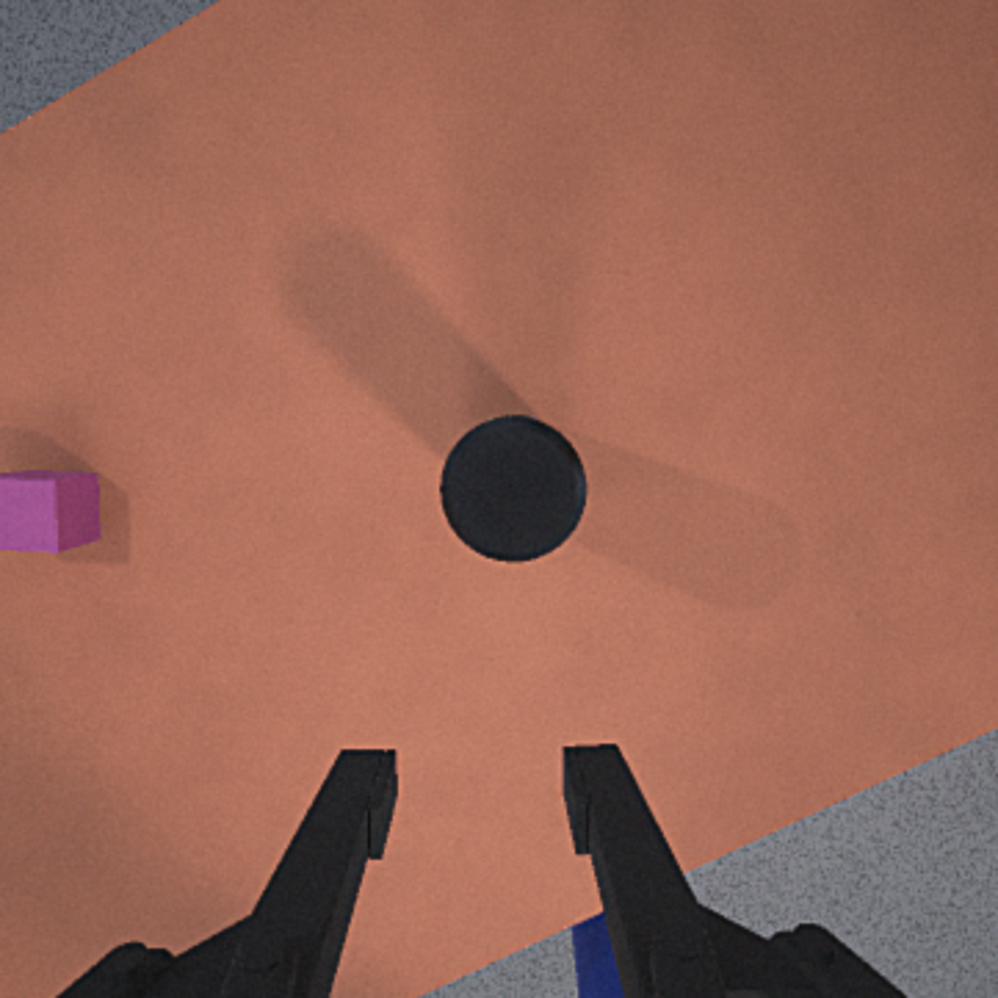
Is the can at pixel (512, 487) rightward of where the gripper currently is?
(A) Yes
(B) No
(A)
Is the cube at pixel (40, 510) rightward of where the gripper currently is?
(A) No
(B) Yes
(A)
Is the spot at (181, 299) rightward of where the gripper currently is?
(A) Yes
(B) No
(B)
Is the spot at (869, 747) rightward of where the gripper currently is?
(A) No
(B) Yes
(B)
Determine if the end effector, advanced 50 centimetres along its pointing direction, would still be short of the cube at pixel (40, 510).
(A) Yes
(B) No
(B)
